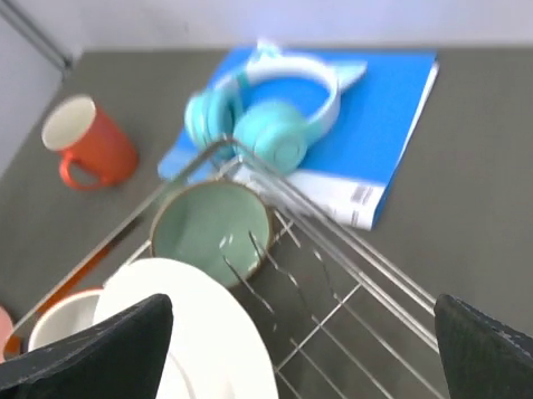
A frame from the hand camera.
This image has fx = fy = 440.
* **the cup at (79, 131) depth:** 0.591 meters
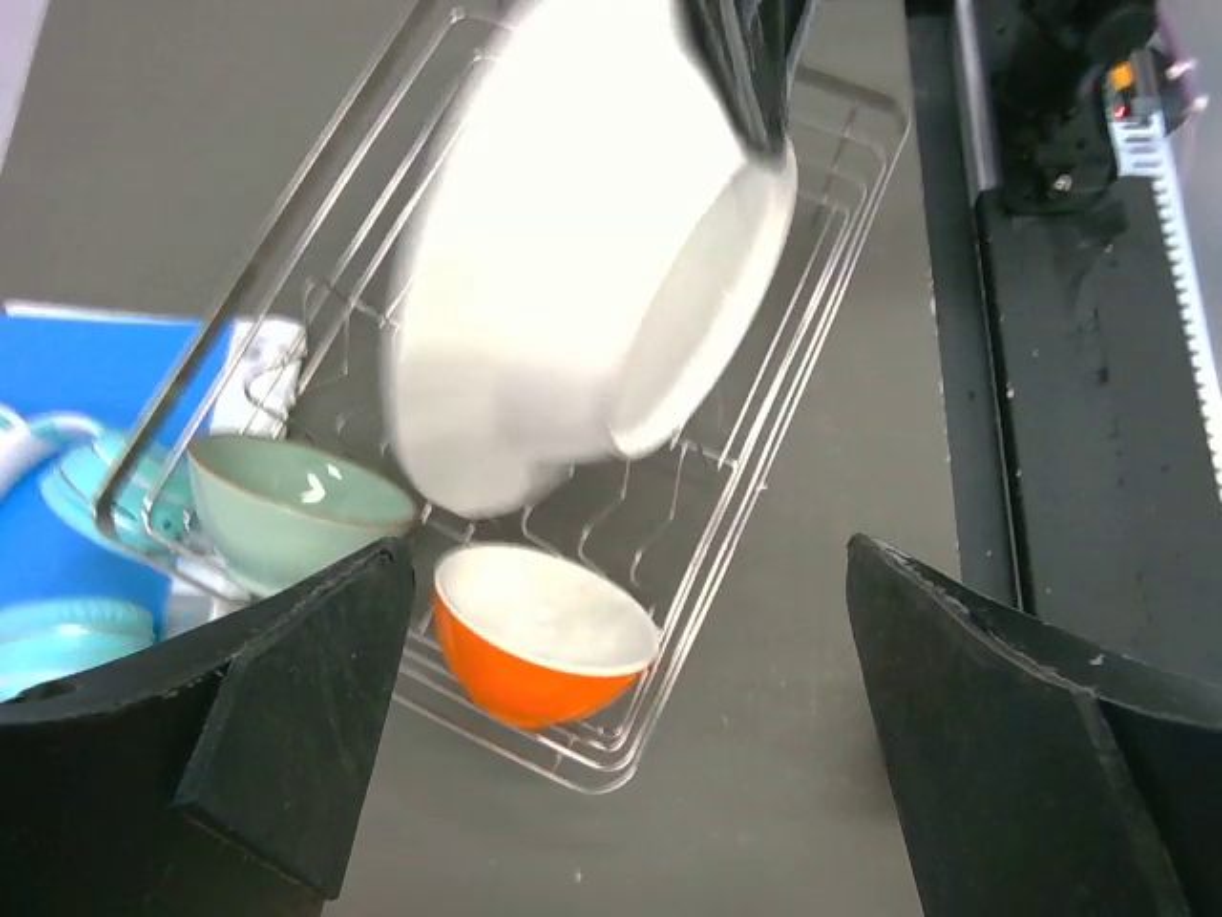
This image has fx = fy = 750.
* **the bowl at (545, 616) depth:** 0.399 meters
